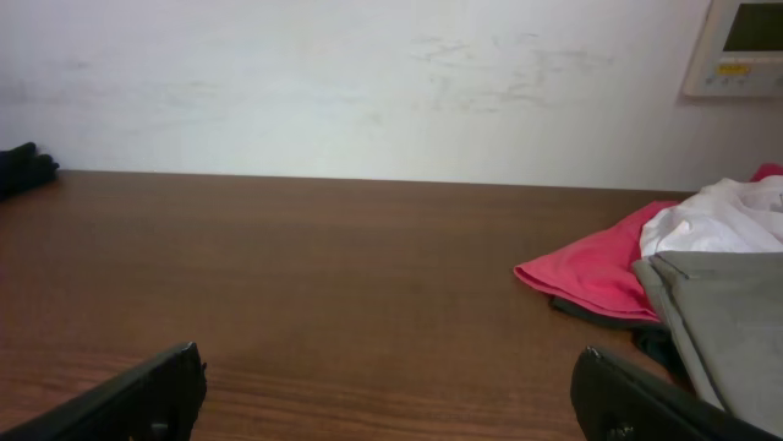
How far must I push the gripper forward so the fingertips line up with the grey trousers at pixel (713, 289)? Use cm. 20.8cm along the approach axis.
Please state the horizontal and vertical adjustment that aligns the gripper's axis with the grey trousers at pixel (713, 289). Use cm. You'd move 27.4cm to the right and 12.1cm down.
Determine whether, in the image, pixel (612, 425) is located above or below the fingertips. Pixel (612, 425) appears below the fingertips in the image.
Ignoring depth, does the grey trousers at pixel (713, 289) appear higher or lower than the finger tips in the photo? In the photo, the grey trousers at pixel (713, 289) appears higher than the finger tips.
